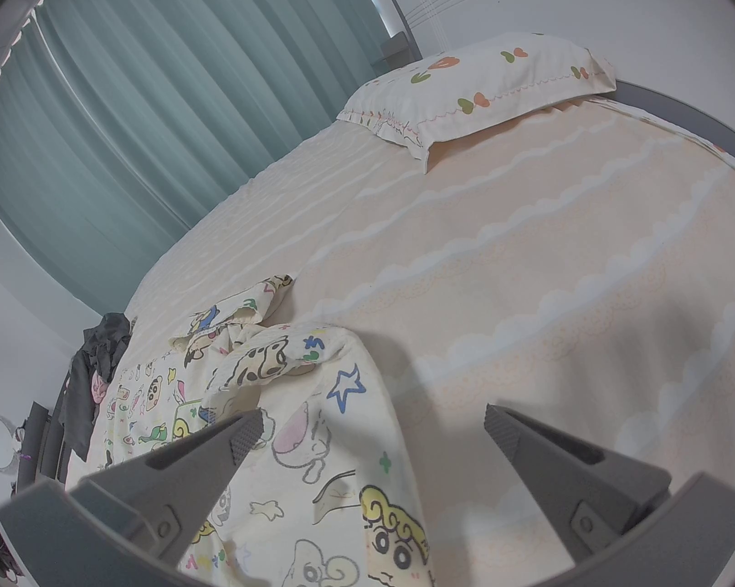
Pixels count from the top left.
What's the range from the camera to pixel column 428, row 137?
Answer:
231 millimetres.
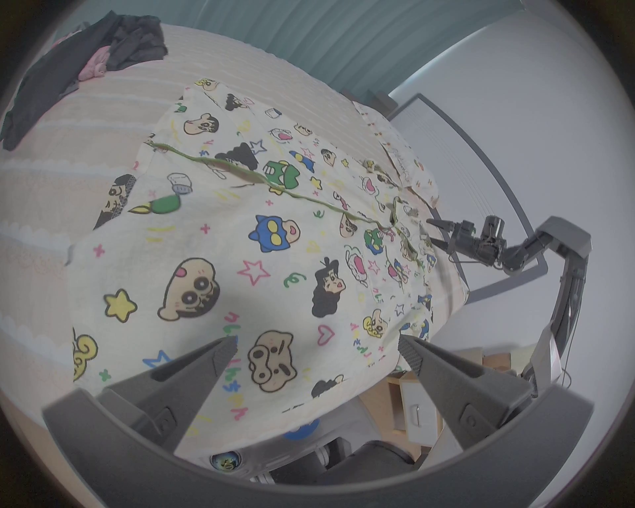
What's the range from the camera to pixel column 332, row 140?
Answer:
379 millimetres.
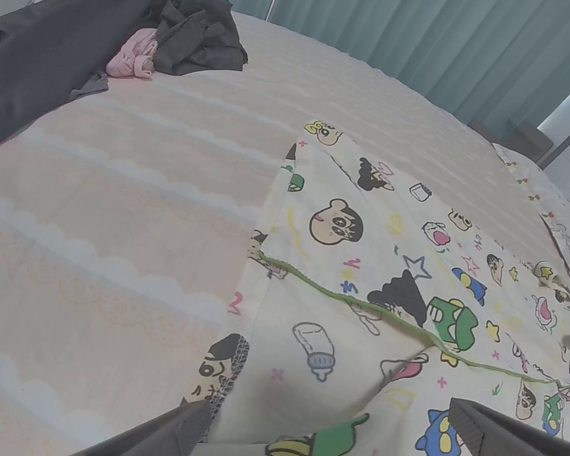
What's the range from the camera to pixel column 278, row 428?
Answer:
92 millimetres.
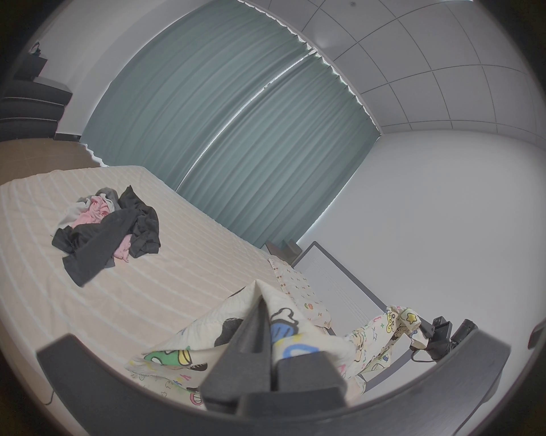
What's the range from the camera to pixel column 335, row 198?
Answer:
1954 millimetres.
